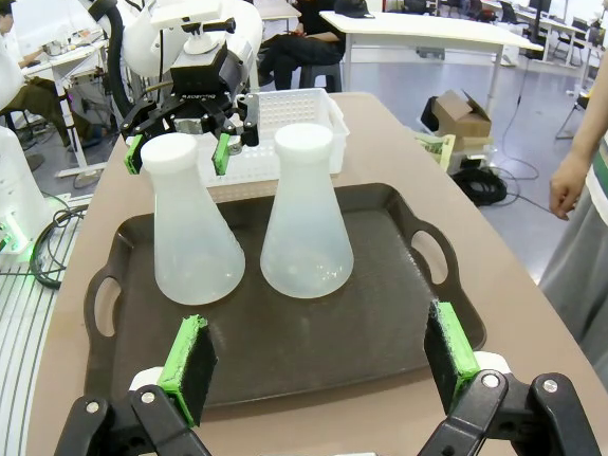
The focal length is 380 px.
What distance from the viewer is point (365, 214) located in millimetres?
522

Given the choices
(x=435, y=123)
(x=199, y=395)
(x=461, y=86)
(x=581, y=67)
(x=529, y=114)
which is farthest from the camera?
(x=581, y=67)

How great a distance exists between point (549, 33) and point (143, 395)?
19.024ft

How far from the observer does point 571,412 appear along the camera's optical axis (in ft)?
0.233

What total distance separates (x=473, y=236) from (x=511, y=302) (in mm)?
116

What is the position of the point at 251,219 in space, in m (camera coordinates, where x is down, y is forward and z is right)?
(-0.011, 0.509, -0.071)

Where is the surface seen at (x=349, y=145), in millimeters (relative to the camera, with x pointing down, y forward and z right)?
(-149, 680, 82)

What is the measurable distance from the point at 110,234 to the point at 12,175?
0.350 metres

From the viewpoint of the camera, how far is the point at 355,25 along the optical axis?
1.691m

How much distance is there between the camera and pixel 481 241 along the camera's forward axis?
0.477 m

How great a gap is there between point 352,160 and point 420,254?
0.243m

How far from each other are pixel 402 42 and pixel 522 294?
5.249ft

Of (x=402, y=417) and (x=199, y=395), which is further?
(x=402, y=417)

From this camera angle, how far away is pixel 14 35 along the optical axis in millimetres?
1678

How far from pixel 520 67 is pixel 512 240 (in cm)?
390.2

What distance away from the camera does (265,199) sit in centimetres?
50.9

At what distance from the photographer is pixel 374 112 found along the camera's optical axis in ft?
2.602

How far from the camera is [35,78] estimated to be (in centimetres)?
216.6

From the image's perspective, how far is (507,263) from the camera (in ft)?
1.456

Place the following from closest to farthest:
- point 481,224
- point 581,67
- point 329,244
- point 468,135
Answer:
1. point 329,244
2. point 481,224
3. point 468,135
4. point 581,67

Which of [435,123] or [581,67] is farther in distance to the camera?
[581,67]

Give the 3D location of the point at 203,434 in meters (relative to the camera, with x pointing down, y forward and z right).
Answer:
(0.182, 0.297, -0.090)

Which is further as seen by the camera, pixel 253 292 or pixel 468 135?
pixel 468 135
